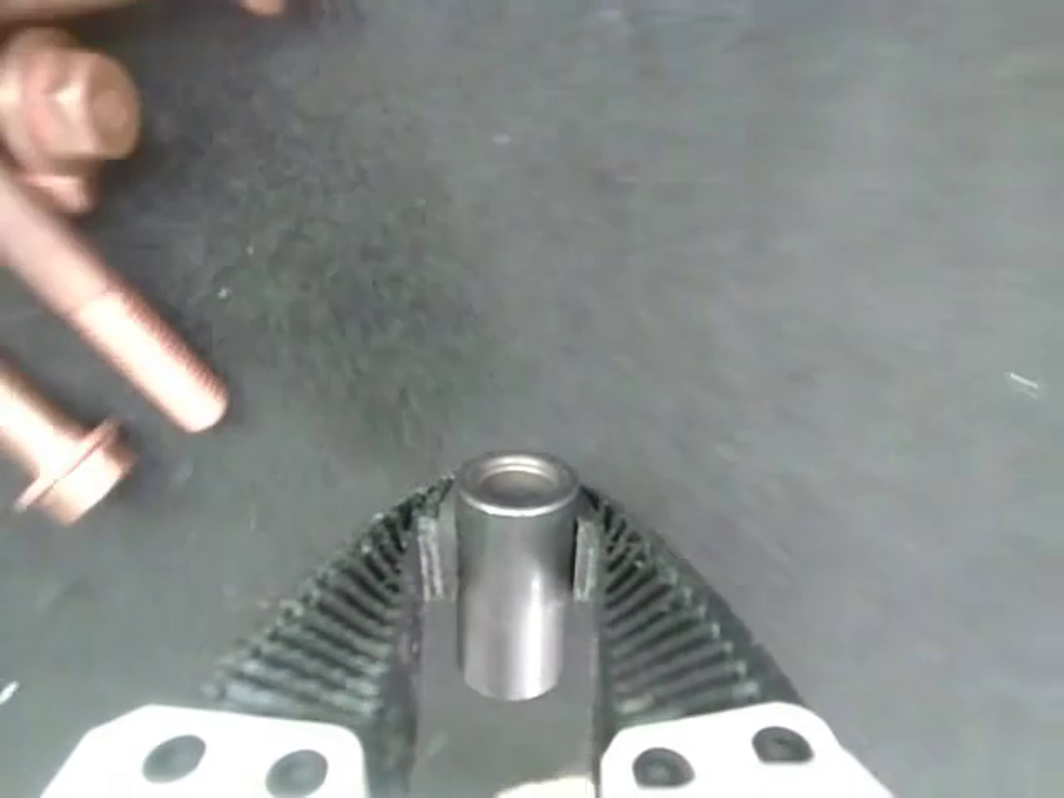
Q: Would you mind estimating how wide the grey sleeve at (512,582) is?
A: 18 mm
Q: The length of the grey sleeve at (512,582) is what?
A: 42 mm
